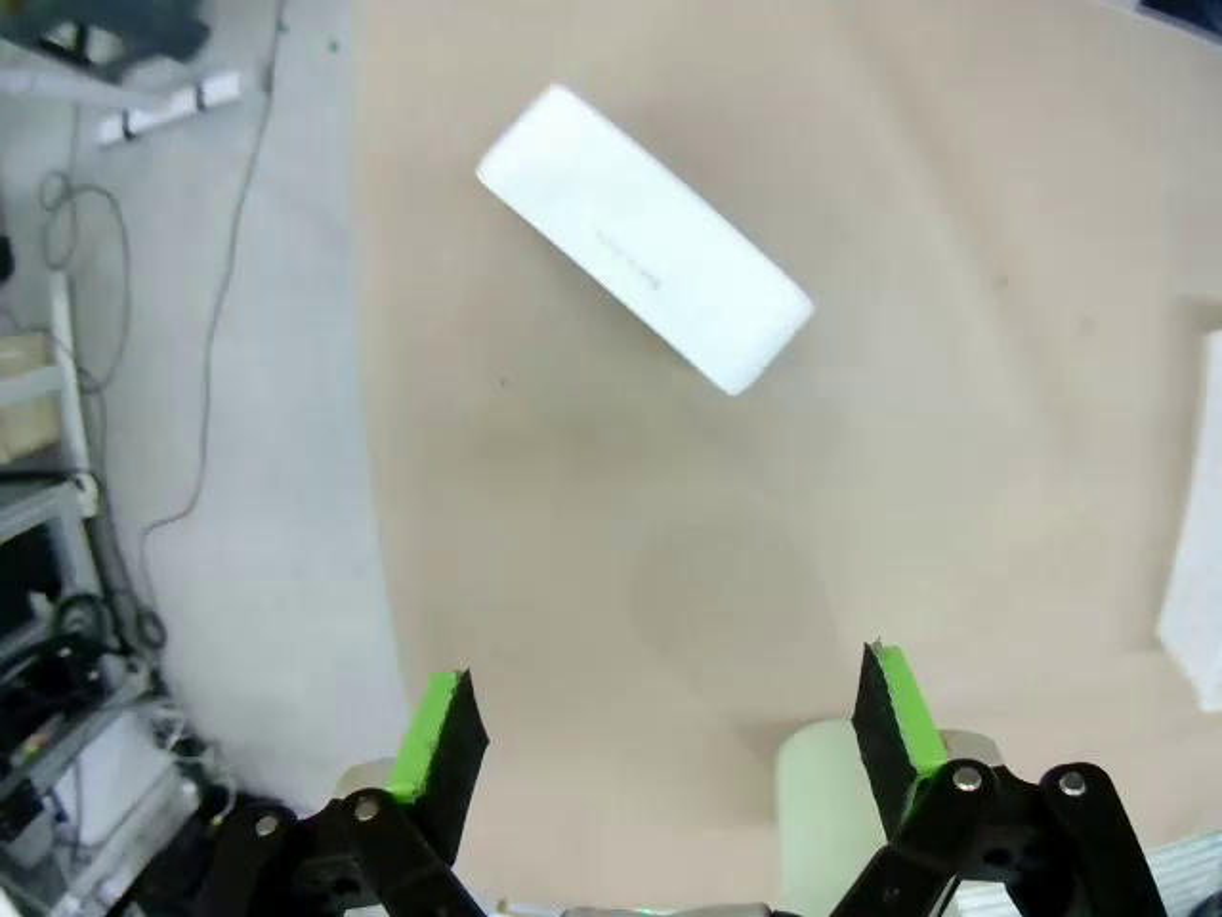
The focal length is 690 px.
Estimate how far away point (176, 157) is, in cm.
122.5
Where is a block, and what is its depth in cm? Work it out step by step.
Position in the image: (644, 241)
Edge pixels: (603, 286), (688, 188)
Apparent size = √((688 - 603)² + (286 - 188)²) = 130 px
Real size ≈ 4.8 cm
Distance = focal length × real size / apparent size = 690 × 4.8 / 130 = 25.5 cm
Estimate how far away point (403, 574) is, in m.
0.37
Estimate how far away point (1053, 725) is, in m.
0.36
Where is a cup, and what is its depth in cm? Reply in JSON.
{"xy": [841, 767], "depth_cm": 32.6}
